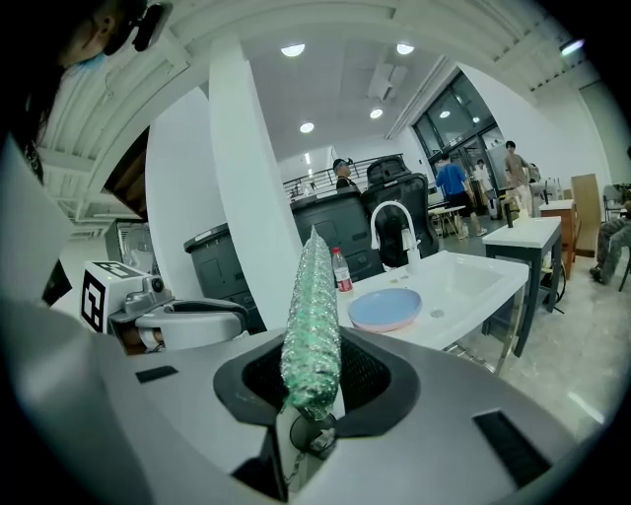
The surface at <203, 272> has a depth from the camera of 84.5 cm.
The distance between the camera and the surface at <210, 321> comes out to 10.4 cm.
The picture puts the surface at <314, 214> at a depth of 90.7 cm.
Out of the surface at <251, 192> and the surface at <287, 179>, the one further from the camera is the surface at <287, 179>.
The surface at <362, 252> and the surface at <310, 133> differ in depth, and the closer of them is the surface at <362, 252>.
From the surface at <287, 179> to the surface at <362, 252> it is 579.5 cm.
